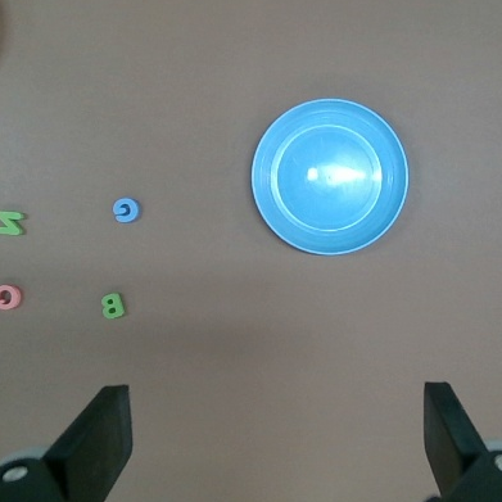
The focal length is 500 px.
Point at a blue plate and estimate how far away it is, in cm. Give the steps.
Position in the image: (330, 173)
Opposite edges: (252, 177), (407, 177)
Span in pixels = 407 − 252 = 155 px
Actual span ≈ 19.7 cm
Distance = focal length × actual span ÷ span in pixels = 500 × 19.7 ÷ 155 = 63.5 cm
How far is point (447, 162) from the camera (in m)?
0.656
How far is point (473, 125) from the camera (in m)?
0.656
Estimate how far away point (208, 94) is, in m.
0.654
